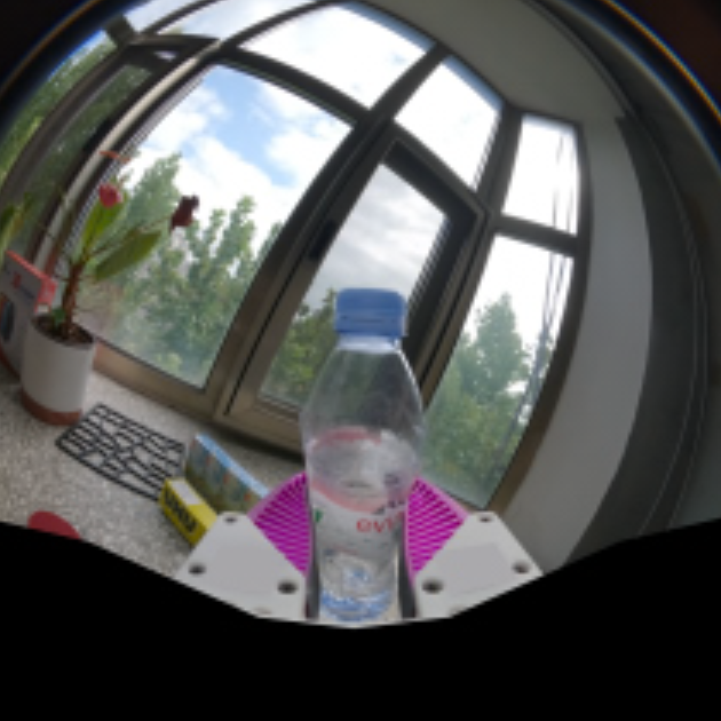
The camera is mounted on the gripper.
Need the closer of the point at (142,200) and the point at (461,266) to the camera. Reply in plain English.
Comparing the point at (142,200) and the point at (461,266), the smaller distance from the camera belongs to the point at (142,200).

